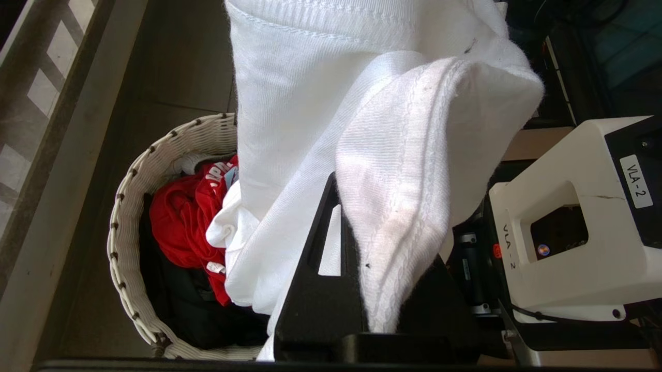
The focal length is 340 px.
Where along the depth axis is point 184,59, counting from the camera in inches? Just the number. Answer: 39
Camera distance of point 586,196 in inches? Just the number. Answer: 11
How far does point 513,266 lie from the point of view of this shot in inches? Just the number. Answer: 18
